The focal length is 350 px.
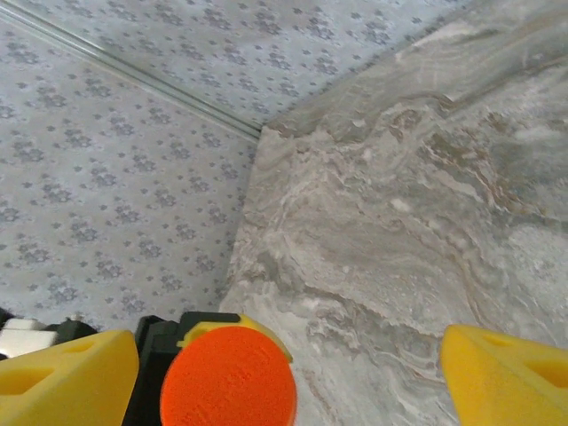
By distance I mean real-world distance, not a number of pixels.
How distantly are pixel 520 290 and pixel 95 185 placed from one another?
0.71m

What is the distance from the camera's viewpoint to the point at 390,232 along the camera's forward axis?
43.5cm

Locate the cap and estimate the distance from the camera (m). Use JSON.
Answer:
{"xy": [229, 381], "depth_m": 0.130}

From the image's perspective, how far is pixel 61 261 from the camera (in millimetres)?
644

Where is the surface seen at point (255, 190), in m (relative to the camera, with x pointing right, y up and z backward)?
(-0.067, 0.052, -0.780)

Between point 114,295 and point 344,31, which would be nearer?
point 344,31

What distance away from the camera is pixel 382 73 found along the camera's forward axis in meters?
0.55

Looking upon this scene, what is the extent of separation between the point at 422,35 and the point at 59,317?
77.7cm

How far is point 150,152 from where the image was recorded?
2.483ft

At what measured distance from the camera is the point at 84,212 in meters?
0.67

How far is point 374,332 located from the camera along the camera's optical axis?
40.7cm

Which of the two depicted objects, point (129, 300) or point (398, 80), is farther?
point (129, 300)

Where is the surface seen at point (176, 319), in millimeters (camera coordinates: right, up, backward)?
(-238, -231, -754)

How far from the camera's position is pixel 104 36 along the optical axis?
0.67 m

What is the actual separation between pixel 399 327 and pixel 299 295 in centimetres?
19.0

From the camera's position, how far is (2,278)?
593 millimetres

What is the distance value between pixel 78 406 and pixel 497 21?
51.4cm

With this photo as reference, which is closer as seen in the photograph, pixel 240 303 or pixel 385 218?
pixel 385 218
